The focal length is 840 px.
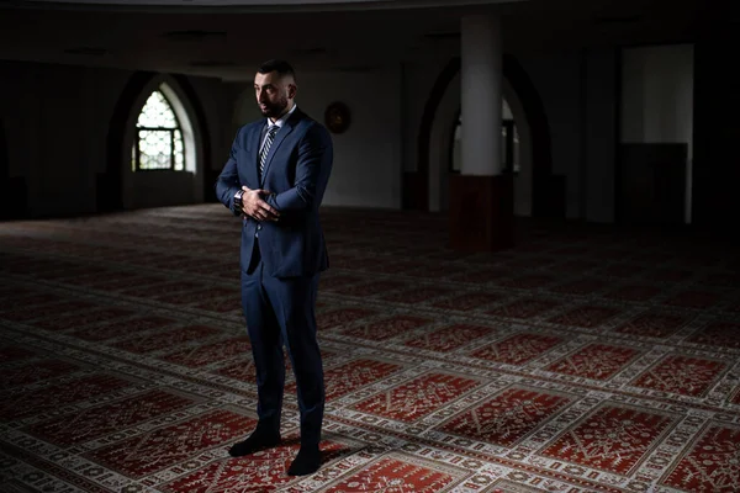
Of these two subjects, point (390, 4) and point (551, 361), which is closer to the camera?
point (551, 361)

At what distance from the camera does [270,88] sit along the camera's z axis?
2.86 meters

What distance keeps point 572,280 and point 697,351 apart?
2.58 metres

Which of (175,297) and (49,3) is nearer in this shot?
(175,297)

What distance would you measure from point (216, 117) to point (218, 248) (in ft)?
26.4

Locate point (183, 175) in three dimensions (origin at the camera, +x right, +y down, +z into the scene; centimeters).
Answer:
(-374, -142, 1691)

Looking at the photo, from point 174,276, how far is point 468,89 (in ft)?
12.5

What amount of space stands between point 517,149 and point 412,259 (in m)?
6.45

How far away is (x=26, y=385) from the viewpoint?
4.25m

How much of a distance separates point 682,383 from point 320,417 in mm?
2080

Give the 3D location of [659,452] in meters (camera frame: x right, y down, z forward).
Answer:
(1.11, 0.79, 3.23)

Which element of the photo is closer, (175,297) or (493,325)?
(493,325)

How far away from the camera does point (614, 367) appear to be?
14.8 feet

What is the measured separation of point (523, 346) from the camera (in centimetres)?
500

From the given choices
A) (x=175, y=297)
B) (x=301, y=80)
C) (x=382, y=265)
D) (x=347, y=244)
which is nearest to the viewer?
(x=175, y=297)

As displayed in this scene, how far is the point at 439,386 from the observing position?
418 cm

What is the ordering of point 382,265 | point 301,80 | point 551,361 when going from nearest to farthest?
point 551,361 → point 382,265 → point 301,80

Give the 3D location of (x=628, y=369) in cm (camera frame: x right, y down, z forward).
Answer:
(137, 65, 448)

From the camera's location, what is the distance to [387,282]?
7332 millimetres

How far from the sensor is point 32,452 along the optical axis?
10.7 ft

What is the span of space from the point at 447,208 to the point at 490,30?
20.7ft

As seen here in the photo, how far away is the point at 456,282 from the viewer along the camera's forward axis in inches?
288

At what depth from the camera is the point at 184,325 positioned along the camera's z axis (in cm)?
565
